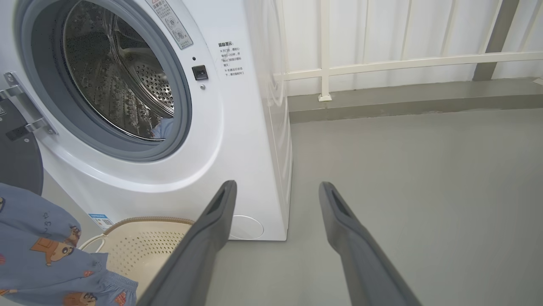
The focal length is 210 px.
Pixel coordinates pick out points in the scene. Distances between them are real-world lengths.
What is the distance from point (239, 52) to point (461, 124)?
1.029 metres

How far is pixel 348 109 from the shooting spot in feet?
3.267

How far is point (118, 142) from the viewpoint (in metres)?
0.449

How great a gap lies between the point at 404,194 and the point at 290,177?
13.47 inches

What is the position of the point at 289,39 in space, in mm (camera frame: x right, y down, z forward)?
(90, -546, 984)

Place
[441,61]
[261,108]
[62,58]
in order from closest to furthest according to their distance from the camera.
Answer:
[261,108] < [62,58] < [441,61]

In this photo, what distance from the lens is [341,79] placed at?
1126mm

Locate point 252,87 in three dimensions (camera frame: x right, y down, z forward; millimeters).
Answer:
(-29, -99, 311)

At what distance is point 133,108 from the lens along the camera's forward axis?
62.2cm

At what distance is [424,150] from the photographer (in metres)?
0.747

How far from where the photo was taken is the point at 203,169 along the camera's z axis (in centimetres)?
42.1

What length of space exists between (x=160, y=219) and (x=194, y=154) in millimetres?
214

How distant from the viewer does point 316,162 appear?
79.0 centimetres

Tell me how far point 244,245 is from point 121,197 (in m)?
0.328

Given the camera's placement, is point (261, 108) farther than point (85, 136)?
No

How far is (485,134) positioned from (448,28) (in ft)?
1.679

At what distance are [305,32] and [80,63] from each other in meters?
0.868

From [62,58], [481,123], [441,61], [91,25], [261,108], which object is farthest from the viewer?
[441,61]

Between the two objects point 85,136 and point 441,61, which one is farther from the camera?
point 441,61

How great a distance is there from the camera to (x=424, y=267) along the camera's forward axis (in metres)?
0.425

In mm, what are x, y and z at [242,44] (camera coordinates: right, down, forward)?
(-39, -148, 280)

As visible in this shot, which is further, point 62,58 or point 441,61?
point 441,61

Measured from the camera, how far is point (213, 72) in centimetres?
31.8
